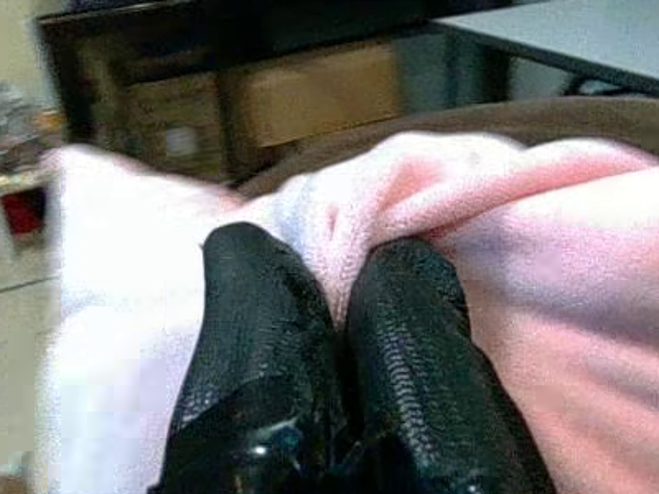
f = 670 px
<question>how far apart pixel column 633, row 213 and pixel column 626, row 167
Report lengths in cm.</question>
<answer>1.5 centimeters</answer>
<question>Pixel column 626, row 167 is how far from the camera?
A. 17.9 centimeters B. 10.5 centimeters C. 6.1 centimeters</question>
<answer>B.</answer>
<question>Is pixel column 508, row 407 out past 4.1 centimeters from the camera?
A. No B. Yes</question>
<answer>B.</answer>
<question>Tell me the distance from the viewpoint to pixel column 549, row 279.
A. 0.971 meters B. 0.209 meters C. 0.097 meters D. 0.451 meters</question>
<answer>C.</answer>
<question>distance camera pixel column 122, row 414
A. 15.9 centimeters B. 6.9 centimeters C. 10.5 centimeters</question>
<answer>C.</answer>
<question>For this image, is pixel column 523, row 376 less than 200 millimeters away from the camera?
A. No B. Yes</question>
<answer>B.</answer>
